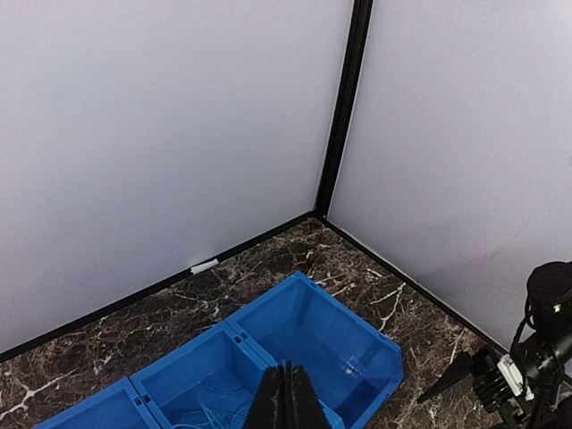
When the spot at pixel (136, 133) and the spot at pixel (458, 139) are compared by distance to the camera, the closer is the spot at pixel (136, 133).
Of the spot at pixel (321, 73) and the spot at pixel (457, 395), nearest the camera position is the spot at pixel (457, 395).
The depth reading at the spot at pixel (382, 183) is 70.5 cm.
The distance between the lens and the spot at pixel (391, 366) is 39.6 cm.
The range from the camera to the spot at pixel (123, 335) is 46.1 cm.
